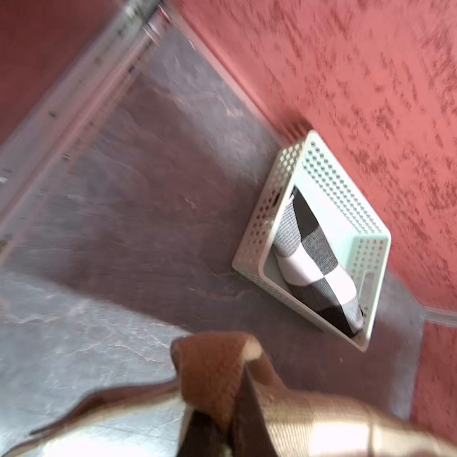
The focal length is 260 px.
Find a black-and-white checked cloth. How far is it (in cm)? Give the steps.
Pixel: (319, 281)
Edge pixels: (287, 283), (334, 255)
Size in pixels = sqrt((334 - 287)^2 + (283 - 255)^2) = 55 px
Actual size ≈ 9.5 cm
Depth = focal length * actual size / size in pixels = 260 * 9.5 / 55 = 44.9 cm
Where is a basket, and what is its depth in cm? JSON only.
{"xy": [364, 232], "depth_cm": 62.8}
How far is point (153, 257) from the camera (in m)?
0.36
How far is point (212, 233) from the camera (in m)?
0.42
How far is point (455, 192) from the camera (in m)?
0.46
